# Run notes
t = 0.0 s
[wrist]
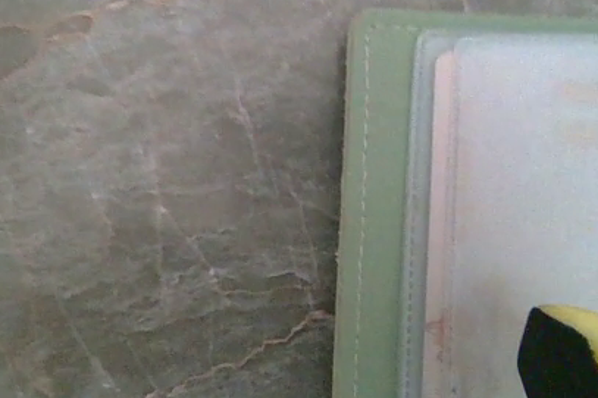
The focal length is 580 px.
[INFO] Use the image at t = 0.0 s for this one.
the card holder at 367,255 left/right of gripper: right
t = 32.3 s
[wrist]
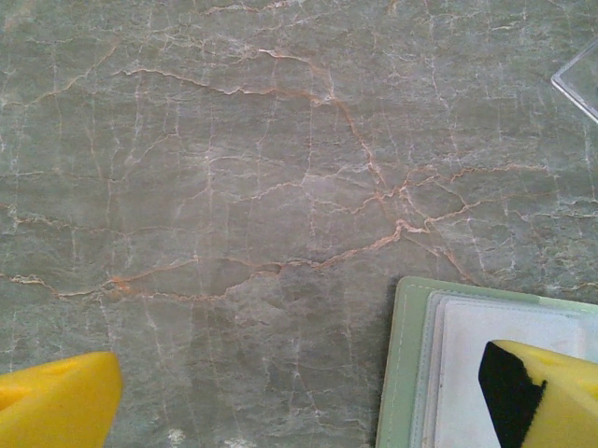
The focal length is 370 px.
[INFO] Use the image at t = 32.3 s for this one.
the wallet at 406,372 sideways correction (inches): right 1.7
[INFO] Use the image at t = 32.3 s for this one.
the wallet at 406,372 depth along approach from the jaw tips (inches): 1.4
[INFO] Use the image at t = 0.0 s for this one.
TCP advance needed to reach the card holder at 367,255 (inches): 1.0
